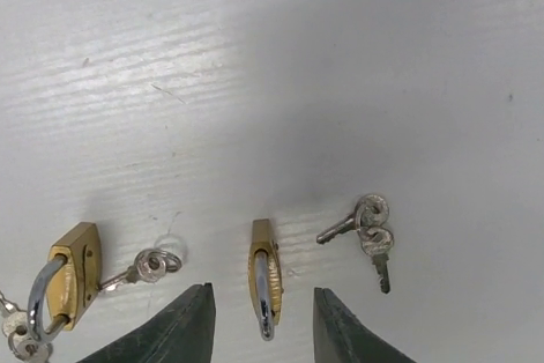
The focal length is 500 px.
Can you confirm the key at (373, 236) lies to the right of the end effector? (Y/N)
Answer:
Y
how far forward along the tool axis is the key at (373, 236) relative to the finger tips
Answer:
Around 2.4 inches forward.
